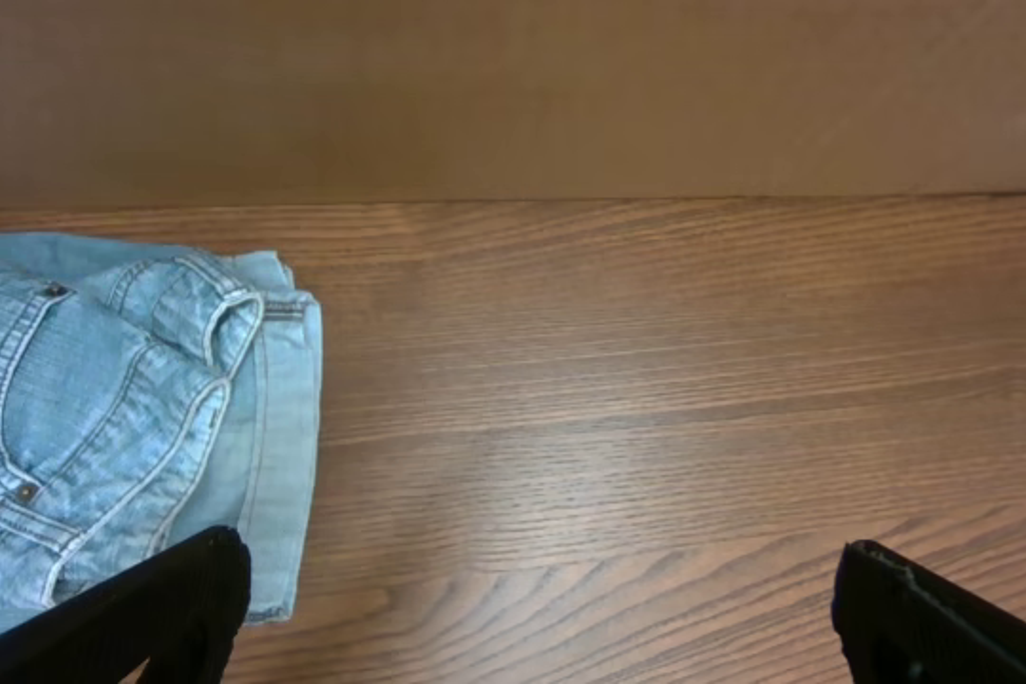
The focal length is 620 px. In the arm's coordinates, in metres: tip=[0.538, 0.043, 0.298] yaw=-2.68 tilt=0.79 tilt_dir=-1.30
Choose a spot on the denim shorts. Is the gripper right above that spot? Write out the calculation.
Denim shorts: at (128, 352)
Spot straight below the gripper: (447, 549)
Offset right in the image ≈ -0.176 m
Offset up in the image ≈ 0.098 m
Image right, in the arm's axes = (cos(yaw), sin(yaw)) = (cos(-2.68), sin(-2.68)) = (-0.895, -0.445)
Image up, in the arm's axes = (-sin(yaw), cos(yaw)) = (0.445, -0.895)
Move = offset right × image right + offset up × image up = -0.176 × (-0.895, -0.445) + 0.098 × (0.445, -0.895) = (0.201, -0.009) m
Goal = tip + move = (0.538, 0.043) + (0.201, -0.009) = (0.739, 0.034) m
Distance to move = √(0.201² + (-0.009)²) = 0.201 m
Lined up (within 0.02 m)? 0.201 ≥ 0.02, so no
